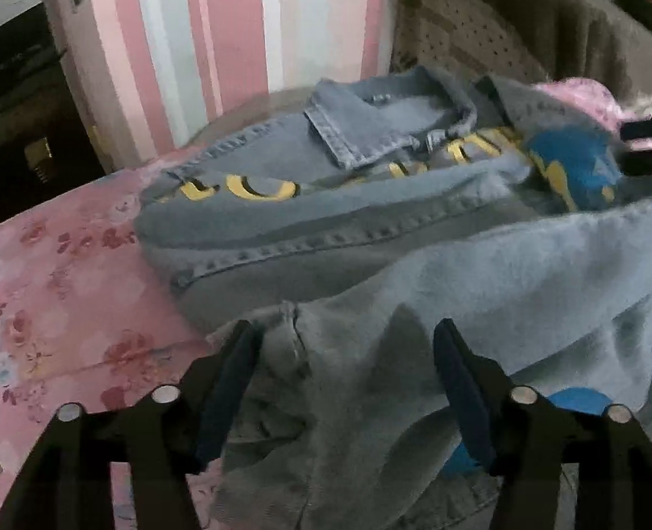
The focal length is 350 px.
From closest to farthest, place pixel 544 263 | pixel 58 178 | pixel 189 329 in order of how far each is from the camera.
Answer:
1. pixel 544 263
2. pixel 189 329
3. pixel 58 178

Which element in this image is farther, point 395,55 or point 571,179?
point 395,55

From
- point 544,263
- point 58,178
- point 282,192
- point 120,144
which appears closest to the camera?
point 544,263

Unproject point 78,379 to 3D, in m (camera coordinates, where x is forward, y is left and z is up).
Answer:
(0.165, 0.150, -0.072)

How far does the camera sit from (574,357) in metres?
0.12

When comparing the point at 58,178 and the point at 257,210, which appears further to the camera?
the point at 58,178

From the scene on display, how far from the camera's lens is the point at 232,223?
19.3cm

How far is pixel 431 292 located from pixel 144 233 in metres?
0.17

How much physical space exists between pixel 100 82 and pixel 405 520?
30.71 inches

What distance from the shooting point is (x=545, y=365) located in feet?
0.41

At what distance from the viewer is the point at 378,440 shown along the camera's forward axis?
0.11m

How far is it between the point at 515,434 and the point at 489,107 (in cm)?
30.1

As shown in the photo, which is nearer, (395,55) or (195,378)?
(195,378)

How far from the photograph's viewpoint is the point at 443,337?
10.4 centimetres

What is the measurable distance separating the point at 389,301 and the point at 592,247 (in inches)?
4.02

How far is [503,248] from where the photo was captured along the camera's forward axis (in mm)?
131

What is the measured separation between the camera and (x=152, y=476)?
0.169 ft

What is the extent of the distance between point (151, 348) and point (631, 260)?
0.26 meters

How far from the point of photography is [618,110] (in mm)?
356

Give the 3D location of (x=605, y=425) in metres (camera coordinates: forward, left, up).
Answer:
(0.056, -0.063, -0.039)

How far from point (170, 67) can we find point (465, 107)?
591 millimetres

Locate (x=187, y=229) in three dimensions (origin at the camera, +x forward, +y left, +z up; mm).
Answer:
(194, 81, 20)

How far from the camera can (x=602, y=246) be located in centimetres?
12.8
